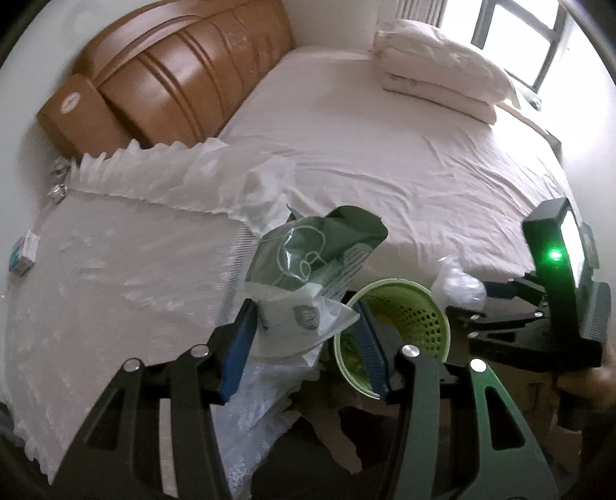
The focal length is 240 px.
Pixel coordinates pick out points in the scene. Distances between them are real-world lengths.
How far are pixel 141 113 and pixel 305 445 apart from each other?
1003mm

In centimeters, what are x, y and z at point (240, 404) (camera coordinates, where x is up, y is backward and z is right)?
(-23.5, -29.8, -9.6)

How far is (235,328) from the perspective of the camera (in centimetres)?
9.0

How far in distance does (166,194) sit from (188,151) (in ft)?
0.202

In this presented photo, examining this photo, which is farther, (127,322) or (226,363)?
(127,322)

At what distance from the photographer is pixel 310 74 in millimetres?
946

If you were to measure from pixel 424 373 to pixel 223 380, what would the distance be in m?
0.065

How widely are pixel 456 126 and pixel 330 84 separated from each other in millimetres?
609

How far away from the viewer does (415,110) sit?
826mm

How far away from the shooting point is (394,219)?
59.5 cm

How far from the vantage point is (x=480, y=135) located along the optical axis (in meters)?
0.789

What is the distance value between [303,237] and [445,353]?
50.3 cm

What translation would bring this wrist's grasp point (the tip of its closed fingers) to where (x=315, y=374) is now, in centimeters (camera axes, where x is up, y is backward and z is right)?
(-37.7, -58.3, 3.8)

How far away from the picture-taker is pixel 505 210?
2.016 ft

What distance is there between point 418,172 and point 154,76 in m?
0.846

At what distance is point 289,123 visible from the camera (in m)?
0.771

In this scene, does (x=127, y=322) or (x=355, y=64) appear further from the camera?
(x=355, y=64)

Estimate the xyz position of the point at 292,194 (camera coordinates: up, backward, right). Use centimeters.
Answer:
(15.1, -63.1, -3.1)

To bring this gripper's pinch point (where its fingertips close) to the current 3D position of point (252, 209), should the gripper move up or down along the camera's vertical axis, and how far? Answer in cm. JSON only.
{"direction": "up", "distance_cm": 7.7}

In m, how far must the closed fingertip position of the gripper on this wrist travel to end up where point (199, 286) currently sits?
0.125

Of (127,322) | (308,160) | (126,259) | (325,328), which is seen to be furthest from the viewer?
(308,160)

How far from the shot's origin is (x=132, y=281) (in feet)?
0.698

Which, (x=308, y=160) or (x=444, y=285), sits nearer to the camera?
(x=444, y=285)

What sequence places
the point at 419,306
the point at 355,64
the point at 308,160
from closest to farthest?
the point at 419,306, the point at 308,160, the point at 355,64

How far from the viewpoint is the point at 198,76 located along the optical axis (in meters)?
0.554

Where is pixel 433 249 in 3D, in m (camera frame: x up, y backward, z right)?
(0.004, -0.551, 0.336)

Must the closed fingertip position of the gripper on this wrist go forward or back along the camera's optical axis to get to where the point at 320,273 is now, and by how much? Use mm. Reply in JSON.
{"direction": "back", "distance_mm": 19}
